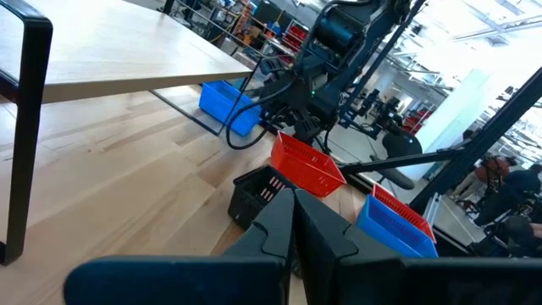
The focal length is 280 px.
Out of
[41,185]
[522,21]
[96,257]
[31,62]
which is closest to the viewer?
[31,62]

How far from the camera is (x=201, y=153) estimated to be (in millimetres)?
466

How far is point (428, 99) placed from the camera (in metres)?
3.299

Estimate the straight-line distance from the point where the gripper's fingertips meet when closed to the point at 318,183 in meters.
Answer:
0.468

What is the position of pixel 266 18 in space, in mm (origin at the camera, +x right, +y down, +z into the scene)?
(-70, -1451, 2896)

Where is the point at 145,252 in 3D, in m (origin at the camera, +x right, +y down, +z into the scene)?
(-0.122, 0.094, 0.261)

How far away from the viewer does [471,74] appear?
3135 millimetres

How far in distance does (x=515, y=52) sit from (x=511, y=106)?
3574mm

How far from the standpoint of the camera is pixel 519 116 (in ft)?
2.025

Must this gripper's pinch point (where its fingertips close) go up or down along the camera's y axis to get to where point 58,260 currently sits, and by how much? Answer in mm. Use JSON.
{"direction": "down", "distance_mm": 65}

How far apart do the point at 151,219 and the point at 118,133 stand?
16.2 cm

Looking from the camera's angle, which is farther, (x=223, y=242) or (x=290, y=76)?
(x=290, y=76)

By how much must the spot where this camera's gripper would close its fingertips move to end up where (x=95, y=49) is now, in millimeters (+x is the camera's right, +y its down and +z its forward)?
(-146, -100, 98)

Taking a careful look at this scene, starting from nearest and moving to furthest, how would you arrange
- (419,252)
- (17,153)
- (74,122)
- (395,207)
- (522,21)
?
(17,153), (74,122), (419,252), (395,207), (522,21)

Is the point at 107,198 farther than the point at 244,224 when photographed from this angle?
No

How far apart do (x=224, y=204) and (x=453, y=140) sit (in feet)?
12.131

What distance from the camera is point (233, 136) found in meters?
0.596

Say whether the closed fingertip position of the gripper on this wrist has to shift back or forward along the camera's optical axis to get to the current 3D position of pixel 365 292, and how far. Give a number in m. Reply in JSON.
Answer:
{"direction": "back", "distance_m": 0.063}

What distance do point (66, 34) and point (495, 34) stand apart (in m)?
4.313

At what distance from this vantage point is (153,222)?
295 millimetres

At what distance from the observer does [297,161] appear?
54.1 centimetres

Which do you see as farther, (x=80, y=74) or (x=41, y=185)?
(x=41, y=185)

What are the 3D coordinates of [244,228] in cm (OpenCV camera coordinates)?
(-3.8, 9.7, 36.3)

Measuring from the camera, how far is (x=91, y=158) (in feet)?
1.056

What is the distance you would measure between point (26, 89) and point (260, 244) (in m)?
0.143

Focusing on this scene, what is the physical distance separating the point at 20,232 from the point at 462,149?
0.812m

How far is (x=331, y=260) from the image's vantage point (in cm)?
6.2
